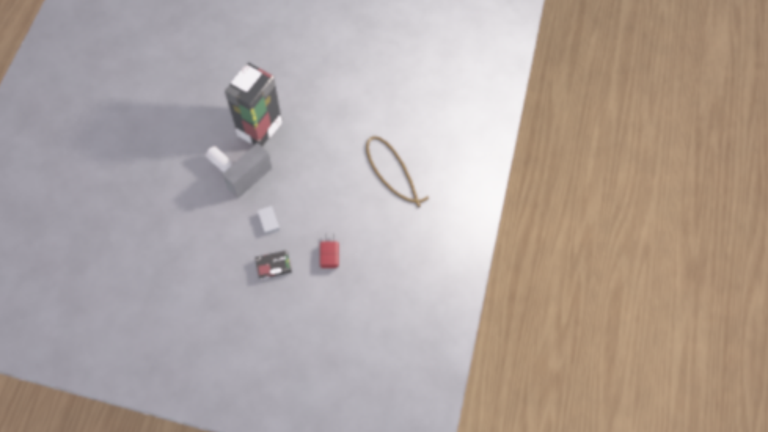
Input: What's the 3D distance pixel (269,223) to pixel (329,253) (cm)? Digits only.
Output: 11
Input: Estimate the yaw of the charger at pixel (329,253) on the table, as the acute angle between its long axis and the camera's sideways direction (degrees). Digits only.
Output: 89
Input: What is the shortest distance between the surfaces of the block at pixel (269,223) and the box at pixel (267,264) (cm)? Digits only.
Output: 4
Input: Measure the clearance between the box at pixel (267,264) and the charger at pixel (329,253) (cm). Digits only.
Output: 5
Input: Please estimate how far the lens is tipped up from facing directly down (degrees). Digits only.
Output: 24
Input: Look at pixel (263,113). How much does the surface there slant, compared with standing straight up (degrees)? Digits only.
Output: 0
